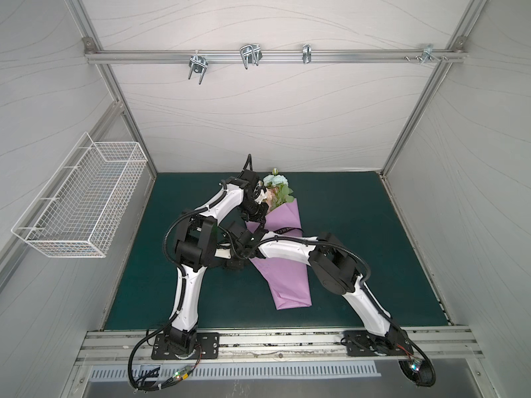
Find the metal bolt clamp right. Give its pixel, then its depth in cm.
(427, 52), 78.3 cm
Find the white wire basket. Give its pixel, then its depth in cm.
(91, 207), 70.6 cm
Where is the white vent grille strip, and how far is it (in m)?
(198, 372), 0.712 m
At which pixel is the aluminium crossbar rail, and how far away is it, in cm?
(93, 56), 78.9 cm
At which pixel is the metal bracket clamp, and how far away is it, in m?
(307, 56), 0.801 m
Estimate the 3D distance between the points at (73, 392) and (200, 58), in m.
1.059
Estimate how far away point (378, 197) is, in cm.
116.7
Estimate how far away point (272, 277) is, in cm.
87.5
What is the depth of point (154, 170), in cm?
123.0
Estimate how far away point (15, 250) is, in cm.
52.8
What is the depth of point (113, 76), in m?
0.882
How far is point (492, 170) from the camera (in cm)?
70.5
